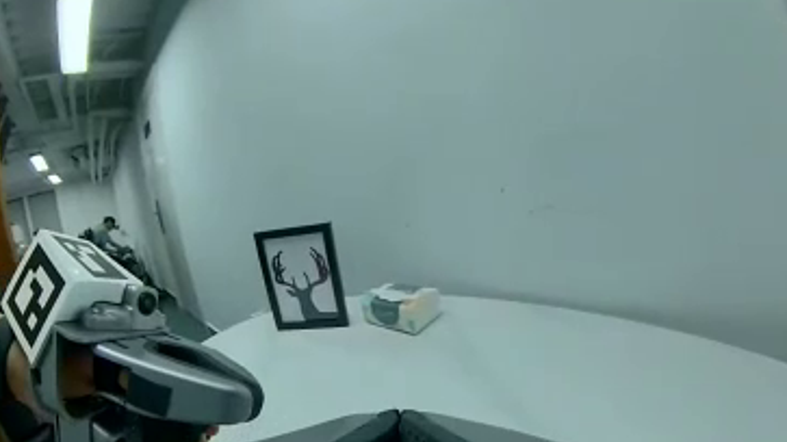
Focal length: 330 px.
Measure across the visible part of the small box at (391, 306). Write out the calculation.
Real span ~ 14.2 cm
Endpoints: (362, 303), (439, 313)
Apparent span = sqrt((439 - 362)**2 + (313 - 303)**2) = 78 px
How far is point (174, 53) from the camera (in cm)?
155.9
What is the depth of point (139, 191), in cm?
298.0
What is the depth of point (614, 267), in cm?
49.4
